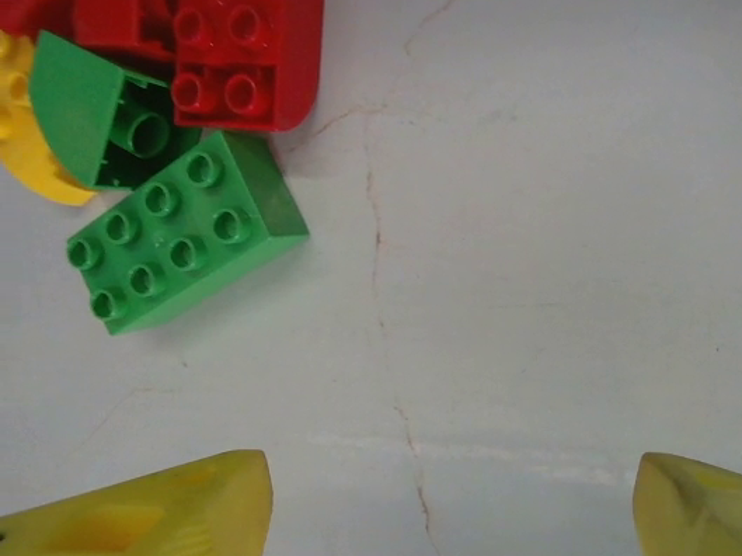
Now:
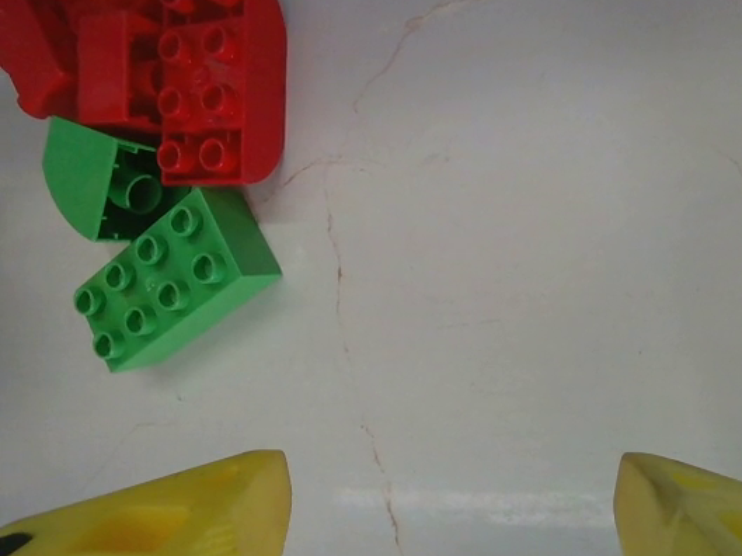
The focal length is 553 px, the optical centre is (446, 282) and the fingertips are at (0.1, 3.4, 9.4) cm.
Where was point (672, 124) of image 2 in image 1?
out of view
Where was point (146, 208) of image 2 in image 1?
[151, 151]
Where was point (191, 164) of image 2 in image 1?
[213, 104]
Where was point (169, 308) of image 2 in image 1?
[183, 268]
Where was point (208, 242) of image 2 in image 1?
[231, 195]
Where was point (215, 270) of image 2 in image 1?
[239, 229]
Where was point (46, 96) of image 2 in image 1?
[33, 6]
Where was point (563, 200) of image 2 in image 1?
[646, 176]
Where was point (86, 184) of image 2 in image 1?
[83, 120]
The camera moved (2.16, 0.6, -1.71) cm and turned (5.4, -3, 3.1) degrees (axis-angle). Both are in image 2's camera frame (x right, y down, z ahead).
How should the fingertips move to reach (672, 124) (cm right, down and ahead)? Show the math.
In image 1: out of view, so can't triangulate
Depth ≈ 13.5 cm
Right of the camera = (x - centre x) * depth / focal length = (672 - 446) * 13.5 / 553 = 5.5 cm
Down from the camera = (y - centre y) * depth / focal length = (124 - 282) * 13.5 / 553 = -3.9 cm
From the fingertips = (right, down, depth) - fingertips = (5.5, -3.9, 13.5) - (0.1, 3.4, 9.4) = (5.4, -7.3, 4.1) cm
Between the fingers? no
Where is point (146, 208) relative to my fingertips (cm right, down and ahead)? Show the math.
In image 1: (151, 151)
Lens distortion: small
With the camera's turn undone = (151, 151) rotated by (-5.4, 3, -3.1) degrees = (187, 222)
Parallax in x = 187 - 146 = 41 px
Pixels from centre = 187 - 446 = -259 px
Depth = (focal length * move right - pixels from centre * move ahead) / parallax = (553 * 2.16 - (-259) * (-1.71)) / 41 = (1194.48 - 442.89) / 41 = 751.59 / 41 = 18.3 cm
Right of the camera = (x - centre x) * depth / focal length = (146 - 446) * 18.3 / 553 = -9.9 cm
Down from the camera = (y - centre y) * depth / focal length = (208 - 282) * 18.3 / 553 = -2.4 cm
From the fingertips = (right, down, depth) - fingertips = (-9.9, -2.4, 18.3) - (0.1, 3.4, 9.4) = (-10.0, -5.8, 8.9) cm
Between the fingers? no
